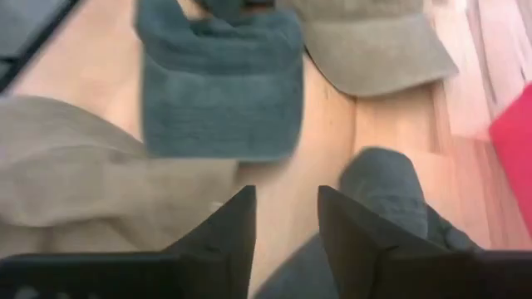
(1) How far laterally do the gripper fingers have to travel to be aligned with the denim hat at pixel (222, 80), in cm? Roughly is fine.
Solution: 4 cm left
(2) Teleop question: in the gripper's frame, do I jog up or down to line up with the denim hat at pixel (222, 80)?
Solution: up
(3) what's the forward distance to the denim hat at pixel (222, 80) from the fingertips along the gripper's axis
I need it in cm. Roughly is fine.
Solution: 13 cm
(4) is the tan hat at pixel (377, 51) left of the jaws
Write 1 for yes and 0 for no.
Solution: 0
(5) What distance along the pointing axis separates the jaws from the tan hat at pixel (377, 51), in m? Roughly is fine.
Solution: 0.18 m
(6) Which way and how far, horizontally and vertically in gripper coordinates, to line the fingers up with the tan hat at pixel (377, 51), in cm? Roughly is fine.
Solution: 10 cm right; 6 cm up
